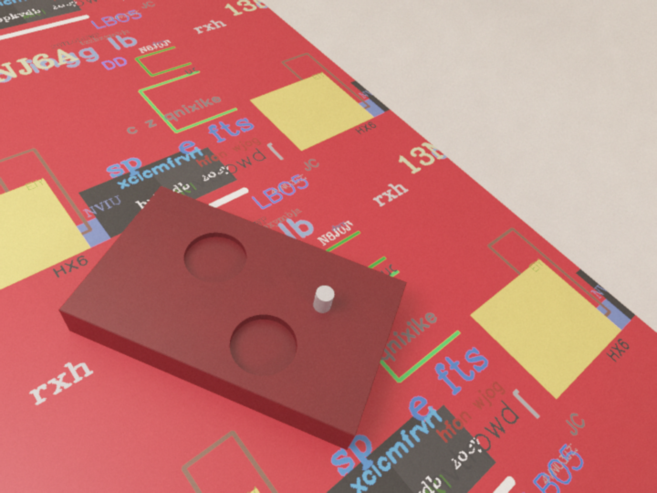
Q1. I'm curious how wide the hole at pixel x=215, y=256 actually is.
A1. approx. 4.1 cm

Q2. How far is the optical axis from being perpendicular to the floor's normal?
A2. approx. 52°

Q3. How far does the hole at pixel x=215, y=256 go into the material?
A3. approx. 0.5 cm

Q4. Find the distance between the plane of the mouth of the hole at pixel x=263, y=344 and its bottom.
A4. approx. 0.6 cm

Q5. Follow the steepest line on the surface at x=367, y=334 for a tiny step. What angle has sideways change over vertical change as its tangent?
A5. approx. 90°

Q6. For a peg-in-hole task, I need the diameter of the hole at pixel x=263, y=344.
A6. approx. 4.1 cm

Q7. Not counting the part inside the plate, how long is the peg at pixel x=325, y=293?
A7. approx. 1.5 cm

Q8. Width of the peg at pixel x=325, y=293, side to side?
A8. approx. 1.1 cm

